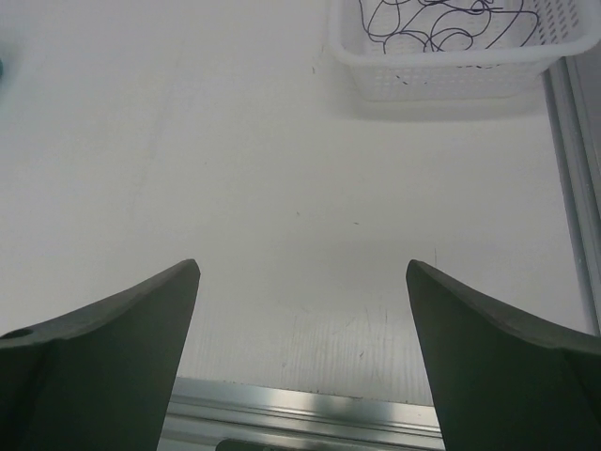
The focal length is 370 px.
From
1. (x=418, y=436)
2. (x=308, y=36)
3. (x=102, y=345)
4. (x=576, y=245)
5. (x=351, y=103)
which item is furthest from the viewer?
(x=308, y=36)

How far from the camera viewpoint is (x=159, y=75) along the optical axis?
1.841 feet

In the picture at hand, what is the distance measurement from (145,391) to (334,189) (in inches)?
14.12

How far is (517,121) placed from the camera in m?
0.439

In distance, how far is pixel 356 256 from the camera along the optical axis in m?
0.402

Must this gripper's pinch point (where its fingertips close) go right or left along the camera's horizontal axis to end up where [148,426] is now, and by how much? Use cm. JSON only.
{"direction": "left", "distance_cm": 4.3}

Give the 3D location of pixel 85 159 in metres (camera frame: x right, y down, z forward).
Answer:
(-0.306, -0.101, 0.516)

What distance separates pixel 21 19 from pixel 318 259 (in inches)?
28.95

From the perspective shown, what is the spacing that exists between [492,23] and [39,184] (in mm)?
663

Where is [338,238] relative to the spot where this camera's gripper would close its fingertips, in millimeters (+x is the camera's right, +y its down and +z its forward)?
(43, -9, 264)

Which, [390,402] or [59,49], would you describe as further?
[59,49]

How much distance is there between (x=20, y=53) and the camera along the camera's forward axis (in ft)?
2.085

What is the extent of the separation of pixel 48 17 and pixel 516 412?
88.8 cm

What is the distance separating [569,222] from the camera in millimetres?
386

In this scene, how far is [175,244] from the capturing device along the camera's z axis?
44.0cm

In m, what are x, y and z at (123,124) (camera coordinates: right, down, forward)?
(-0.260, -0.155, 0.532)

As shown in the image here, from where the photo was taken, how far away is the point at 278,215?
1.429ft

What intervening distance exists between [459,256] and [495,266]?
0.036 metres

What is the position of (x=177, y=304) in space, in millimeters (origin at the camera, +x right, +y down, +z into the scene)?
(-43, 26, 128)

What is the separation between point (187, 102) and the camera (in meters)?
0.529

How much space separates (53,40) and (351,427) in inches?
30.21

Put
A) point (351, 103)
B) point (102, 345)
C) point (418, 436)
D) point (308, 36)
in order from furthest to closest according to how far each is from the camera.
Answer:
point (308, 36), point (351, 103), point (418, 436), point (102, 345)

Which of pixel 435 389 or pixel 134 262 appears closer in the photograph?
pixel 435 389

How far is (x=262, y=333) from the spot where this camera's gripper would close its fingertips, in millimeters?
255

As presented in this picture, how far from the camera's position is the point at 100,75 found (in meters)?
0.581

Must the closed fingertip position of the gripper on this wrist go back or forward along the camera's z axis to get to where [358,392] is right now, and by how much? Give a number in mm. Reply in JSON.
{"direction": "forward", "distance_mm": 201}
